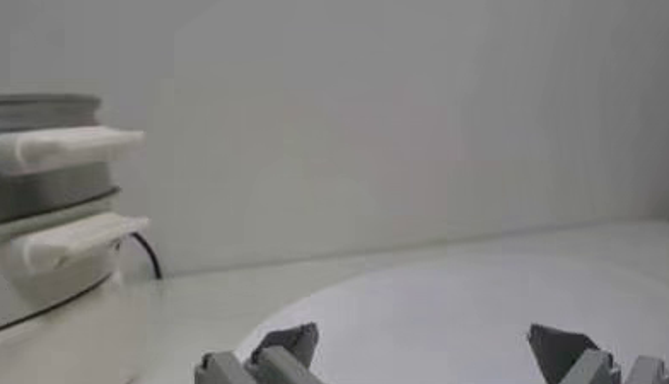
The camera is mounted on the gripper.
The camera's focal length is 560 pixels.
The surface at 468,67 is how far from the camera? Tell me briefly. I'd say 68.9 centimeters.
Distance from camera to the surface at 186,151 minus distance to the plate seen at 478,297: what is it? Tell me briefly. Roughly 25.2 centimeters farther from the camera.
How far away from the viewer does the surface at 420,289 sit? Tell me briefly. Around 52.0 centimeters.
